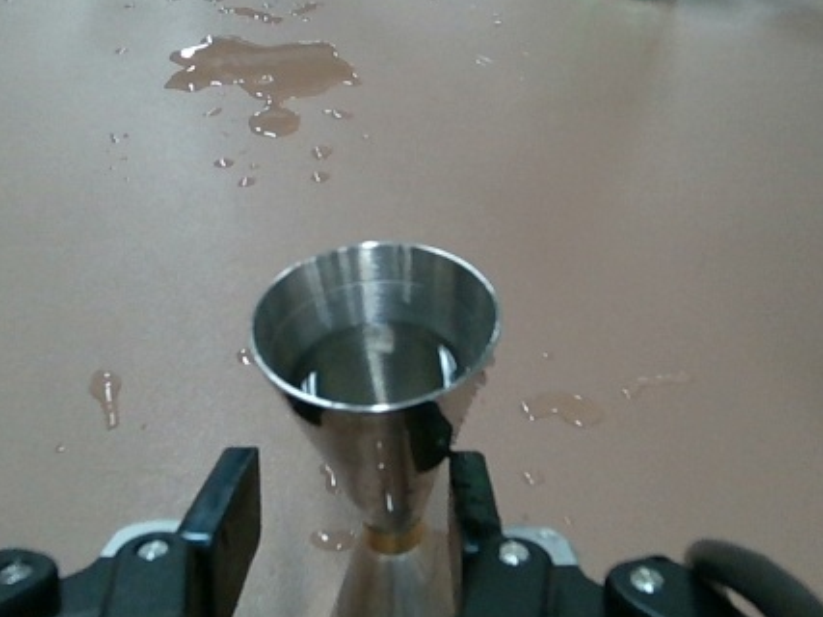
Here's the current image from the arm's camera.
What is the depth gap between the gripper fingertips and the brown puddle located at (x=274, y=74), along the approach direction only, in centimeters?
I'd say 39.7cm.
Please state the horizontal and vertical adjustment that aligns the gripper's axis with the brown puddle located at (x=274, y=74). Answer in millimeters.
The gripper should go 82mm to the left and 143mm up.
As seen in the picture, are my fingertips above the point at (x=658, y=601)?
Yes.
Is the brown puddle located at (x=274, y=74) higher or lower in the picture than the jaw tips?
In the picture, the brown puddle located at (x=274, y=74) appears higher than the jaw tips.
